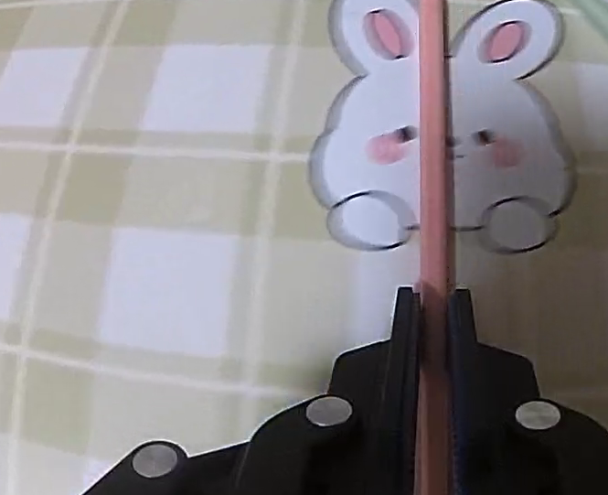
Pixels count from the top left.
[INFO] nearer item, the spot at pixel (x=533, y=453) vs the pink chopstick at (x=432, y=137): The spot at pixel (x=533, y=453)
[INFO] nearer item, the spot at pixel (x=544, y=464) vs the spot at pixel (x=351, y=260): The spot at pixel (x=544, y=464)
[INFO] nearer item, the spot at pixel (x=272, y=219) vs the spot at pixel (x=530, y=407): The spot at pixel (x=530, y=407)
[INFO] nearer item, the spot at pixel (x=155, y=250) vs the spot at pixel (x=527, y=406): The spot at pixel (x=527, y=406)
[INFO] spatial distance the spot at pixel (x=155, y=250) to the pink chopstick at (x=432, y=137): 3.2 inches
